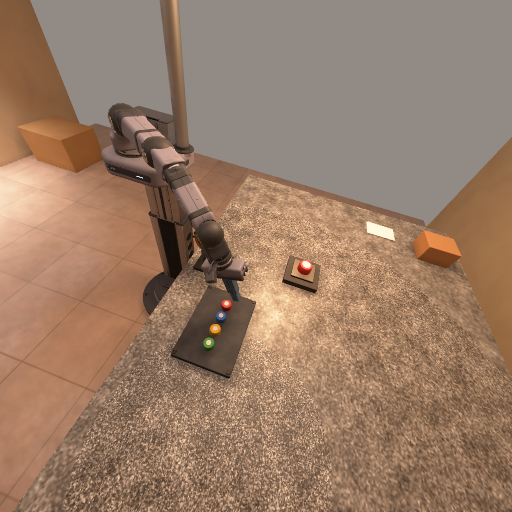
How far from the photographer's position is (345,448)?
2.047ft

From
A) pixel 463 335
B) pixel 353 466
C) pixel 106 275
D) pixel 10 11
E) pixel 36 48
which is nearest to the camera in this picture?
pixel 353 466

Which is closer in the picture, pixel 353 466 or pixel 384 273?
pixel 353 466

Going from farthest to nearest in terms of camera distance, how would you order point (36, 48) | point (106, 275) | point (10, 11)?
point (36, 48) → point (10, 11) → point (106, 275)

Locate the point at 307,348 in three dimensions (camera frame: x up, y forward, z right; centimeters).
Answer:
(-33.0, 79.5, 18.4)

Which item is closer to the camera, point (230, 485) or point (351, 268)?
point (230, 485)

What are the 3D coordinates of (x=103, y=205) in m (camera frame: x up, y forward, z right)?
(0.535, 2.360, -1.615)

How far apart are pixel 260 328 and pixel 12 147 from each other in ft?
11.958

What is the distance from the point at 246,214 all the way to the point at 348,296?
67.0 cm

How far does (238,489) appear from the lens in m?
0.541

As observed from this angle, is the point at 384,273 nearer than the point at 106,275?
Yes

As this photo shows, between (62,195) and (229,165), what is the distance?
2041 mm

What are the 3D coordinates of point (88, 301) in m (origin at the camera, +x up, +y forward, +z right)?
(-0.339, 1.662, -1.249)

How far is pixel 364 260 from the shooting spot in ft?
3.740

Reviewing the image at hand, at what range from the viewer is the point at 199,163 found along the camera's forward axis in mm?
3229

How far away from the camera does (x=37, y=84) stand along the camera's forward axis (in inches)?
102.31

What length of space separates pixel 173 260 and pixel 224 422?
1130mm

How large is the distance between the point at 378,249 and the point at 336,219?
0.289 m

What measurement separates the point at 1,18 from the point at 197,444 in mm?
3983

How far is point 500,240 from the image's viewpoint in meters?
1.761

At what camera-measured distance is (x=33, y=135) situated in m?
2.438

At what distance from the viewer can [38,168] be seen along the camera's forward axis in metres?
2.606

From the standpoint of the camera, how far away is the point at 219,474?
55.3 cm
